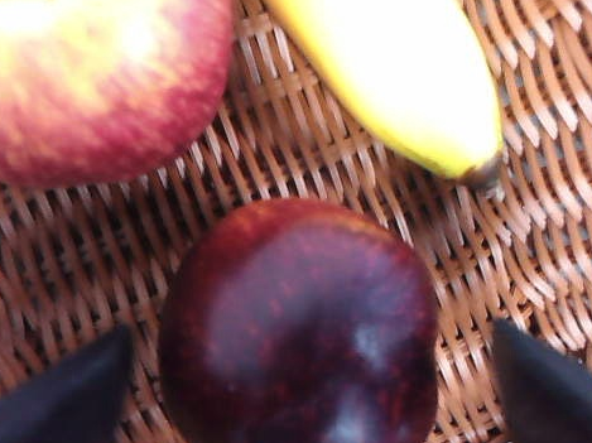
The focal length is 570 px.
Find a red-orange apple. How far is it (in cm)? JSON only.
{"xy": [67, 18], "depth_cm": 9.4}
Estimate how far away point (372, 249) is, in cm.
10.7
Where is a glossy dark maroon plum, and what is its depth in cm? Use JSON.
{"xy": [297, 340], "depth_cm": 10.0}
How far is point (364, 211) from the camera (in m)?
0.167
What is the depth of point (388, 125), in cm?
13.3
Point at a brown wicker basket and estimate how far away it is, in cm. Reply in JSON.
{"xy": [591, 251], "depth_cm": 14.6}
